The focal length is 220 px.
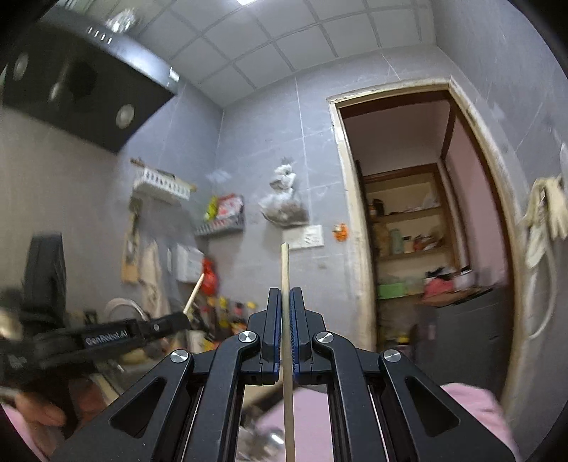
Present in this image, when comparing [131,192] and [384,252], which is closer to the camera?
[131,192]

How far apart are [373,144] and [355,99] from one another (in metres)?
1.09

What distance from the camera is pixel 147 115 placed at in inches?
21.15

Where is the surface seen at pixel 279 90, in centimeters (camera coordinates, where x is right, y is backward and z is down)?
(-1.5, -117.2, -94.3)

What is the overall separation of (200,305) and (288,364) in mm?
941

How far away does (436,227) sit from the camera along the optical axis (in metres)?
1.74

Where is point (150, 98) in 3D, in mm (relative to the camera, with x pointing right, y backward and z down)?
(-398, -472, -421)

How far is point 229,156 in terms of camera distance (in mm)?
1235

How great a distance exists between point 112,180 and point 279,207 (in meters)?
0.72

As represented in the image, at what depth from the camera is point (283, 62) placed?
1.04 m

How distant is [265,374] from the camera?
0.217 ft

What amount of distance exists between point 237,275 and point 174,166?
2.120 feet

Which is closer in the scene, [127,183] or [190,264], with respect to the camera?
[127,183]

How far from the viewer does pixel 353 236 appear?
2.662 feet

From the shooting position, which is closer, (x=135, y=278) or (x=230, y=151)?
(x=135, y=278)

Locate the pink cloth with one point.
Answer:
(471, 405)

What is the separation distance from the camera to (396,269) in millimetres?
1867

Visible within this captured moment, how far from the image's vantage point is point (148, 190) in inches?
30.99
